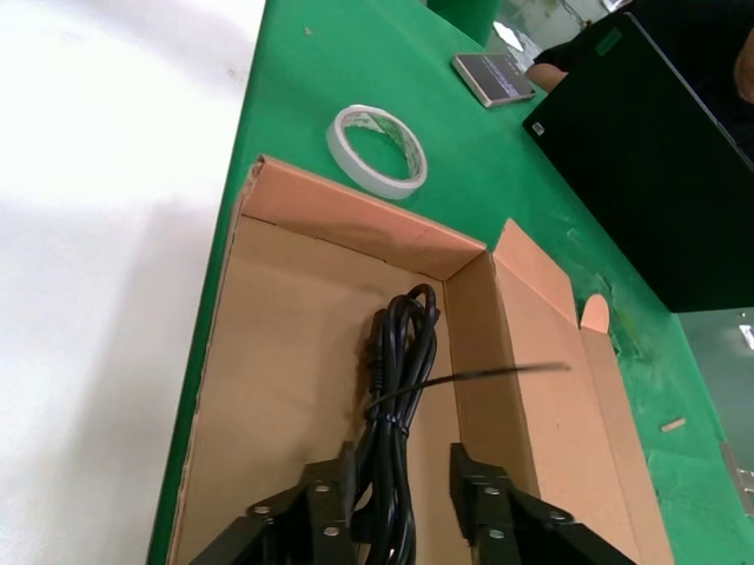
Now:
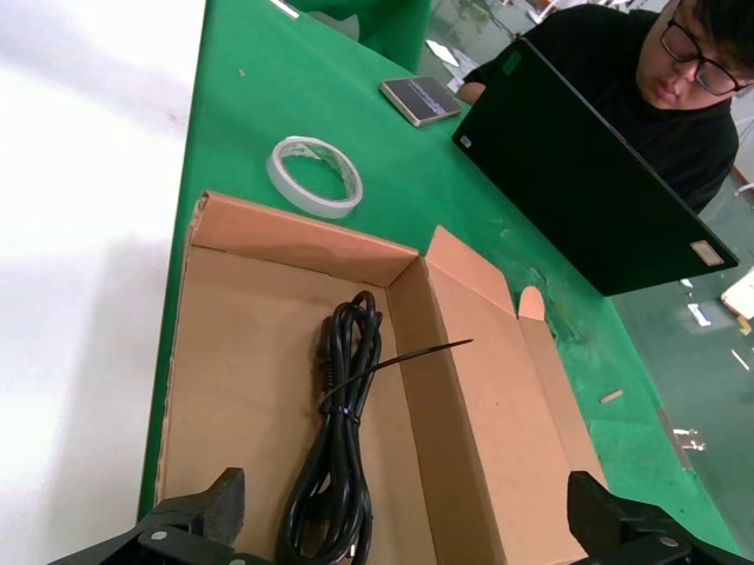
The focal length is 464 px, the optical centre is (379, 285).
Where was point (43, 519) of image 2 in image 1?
[53, 511]
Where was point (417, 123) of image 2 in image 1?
[488, 103]
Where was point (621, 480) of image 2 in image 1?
[679, 522]
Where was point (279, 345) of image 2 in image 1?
[325, 335]
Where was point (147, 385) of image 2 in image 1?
[179, 367]
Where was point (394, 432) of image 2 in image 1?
[440, 445]
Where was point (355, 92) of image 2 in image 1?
[425, 63]
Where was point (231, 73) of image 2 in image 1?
[297, 30]
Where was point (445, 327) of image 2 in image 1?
[510, 334]
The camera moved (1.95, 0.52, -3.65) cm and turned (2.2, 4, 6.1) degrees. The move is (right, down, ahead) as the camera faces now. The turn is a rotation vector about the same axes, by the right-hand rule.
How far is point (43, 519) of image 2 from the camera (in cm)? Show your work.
In image 1: (53, 511)
Lens distortion: small
With the camera's turn undone = (53, 511) rotated by (-2.2, -4, -6.1) degrees = (24, 584)
Parallax in y = 584 - 519 = 65 px
Pixels from centre = 584 - 285 = 299 px
Depth = (focal length * move down - pixels from centre * move ahead) / parallax = (464 * 0.52 - 299 * (-3.65)) / 65 = (241.28 - (-1091.35)) / 65 = 1332.63 / 65 = 20.5 cm
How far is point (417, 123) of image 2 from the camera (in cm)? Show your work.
In image 1: (488, 103)
Lens distortion: small
With the camera's turn undone = (488, 103) rotated by (-2.2, -4, -6.1) degrees = (435, 117)
Parallax in x = 435 - 417 = 18 px
Pixels from centre = 435 - 379 = 56 px
Depth = (focal length * move right - pixels from centre * move ahead) / parallax = (464 * 1.95 - 56 * (-3.65)) / 18 = (904.8 - (-204.4)) / 18 = 1109.2 / 18 = 61.6 cm
